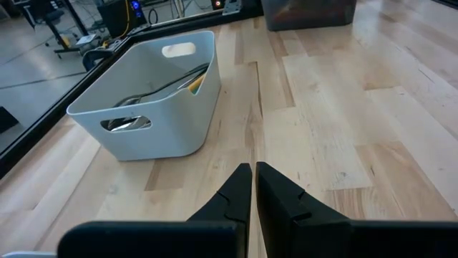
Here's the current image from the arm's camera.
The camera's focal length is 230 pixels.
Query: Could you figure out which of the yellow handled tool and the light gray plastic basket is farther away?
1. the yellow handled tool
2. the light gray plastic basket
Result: 1.
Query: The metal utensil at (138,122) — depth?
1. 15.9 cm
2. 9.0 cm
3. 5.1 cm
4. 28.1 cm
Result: 4.
